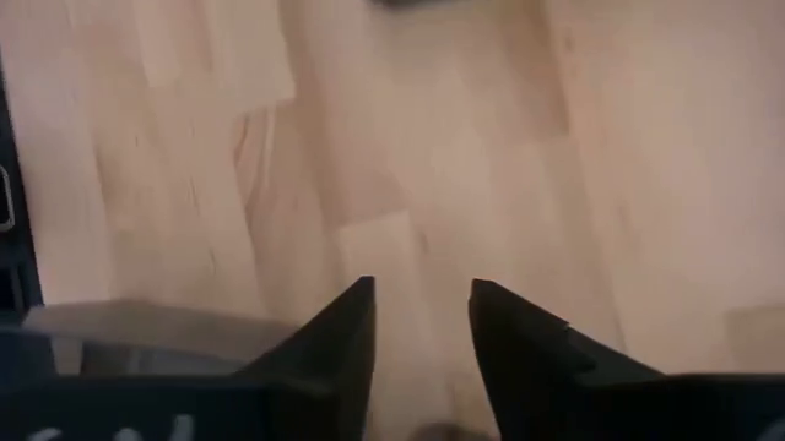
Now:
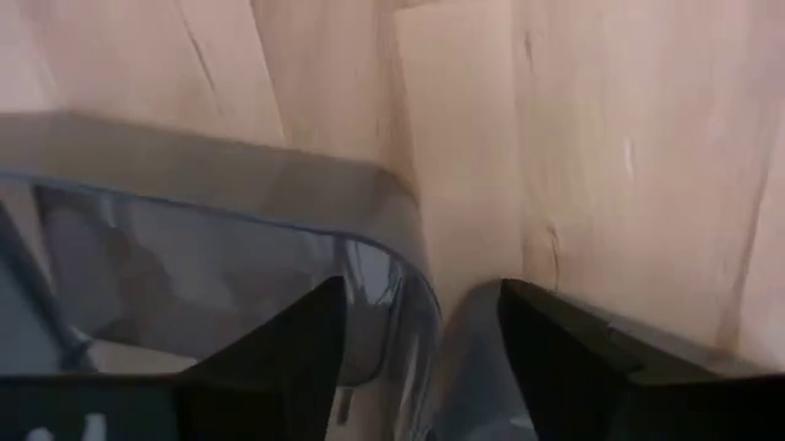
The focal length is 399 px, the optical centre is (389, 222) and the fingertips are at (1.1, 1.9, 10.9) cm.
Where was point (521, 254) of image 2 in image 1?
[449, 394]
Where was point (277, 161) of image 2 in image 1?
[261, 327]
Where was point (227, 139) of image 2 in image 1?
[228, 314]
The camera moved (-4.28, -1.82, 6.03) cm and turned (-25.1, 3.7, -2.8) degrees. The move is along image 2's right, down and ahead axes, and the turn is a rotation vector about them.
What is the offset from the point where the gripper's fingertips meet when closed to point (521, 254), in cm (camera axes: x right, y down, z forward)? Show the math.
In image 1: (449, 394)
Lens distortion: small
Without the rotation = (449, 394) rotated by (25.1, -3.7, 2.8) degrees = (415, 211)
Shift in x = 415 - 521 = -106 px
Pixels from centre = 415 - 389 = 26 px
Depth = (focal length · move right - pixels from centre · move ahead) / shift = (399 · (-4.28) - 26 · 6.03) / (-106) = (-1707.72 - 156.78) / (-106) = -1864.5 / (-106) = 17.6 cm
Right of the camera = (x - centre x) · depth / focal length = (521 - 389) · 17.6 / 399 = 5.8 cm
Down from the camera = (y - centre y) · depth / focal length = (254 - 222) · 17.6 / 399 = 1.4 cm
Offset = (right, down, depth) - fingertips = (5.8, 1.4, 17.6) - (1.1, 1.9, 10.9) = (4.7, -0.5, 6.7) cm
Between the fingers? no
